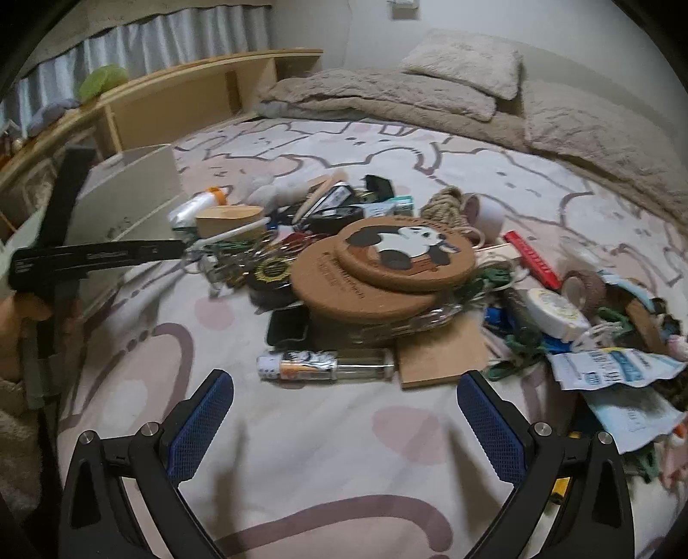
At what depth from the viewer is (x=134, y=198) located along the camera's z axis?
0.23m

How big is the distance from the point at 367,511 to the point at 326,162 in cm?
47.7

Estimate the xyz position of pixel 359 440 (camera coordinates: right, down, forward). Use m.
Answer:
(0.006, 0.073, 0.119)

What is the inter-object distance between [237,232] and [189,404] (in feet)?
0.55

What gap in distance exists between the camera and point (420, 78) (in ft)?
1.98

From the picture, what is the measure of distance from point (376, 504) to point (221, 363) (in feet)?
0.41

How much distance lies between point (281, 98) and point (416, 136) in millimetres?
595

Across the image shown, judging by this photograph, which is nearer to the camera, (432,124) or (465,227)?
(465,227)

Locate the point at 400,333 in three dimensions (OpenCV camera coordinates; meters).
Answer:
(0.031, 0.022, 0.149)

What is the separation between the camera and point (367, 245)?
0.17 m

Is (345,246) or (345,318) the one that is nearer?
(345,318)

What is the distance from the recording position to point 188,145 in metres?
0.64

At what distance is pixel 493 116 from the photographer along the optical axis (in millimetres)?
521

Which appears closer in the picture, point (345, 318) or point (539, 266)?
point (345, 318)

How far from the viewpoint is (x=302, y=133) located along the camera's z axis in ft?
1.95

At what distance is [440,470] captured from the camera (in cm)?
10.4

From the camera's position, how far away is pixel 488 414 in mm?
78

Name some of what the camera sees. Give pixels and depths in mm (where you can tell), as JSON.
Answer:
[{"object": "clear tube", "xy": [327, 364]}, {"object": "wooden headboard shelf", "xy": [181, 95]}, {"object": "shoe box", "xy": [133, 194], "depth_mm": 225}]
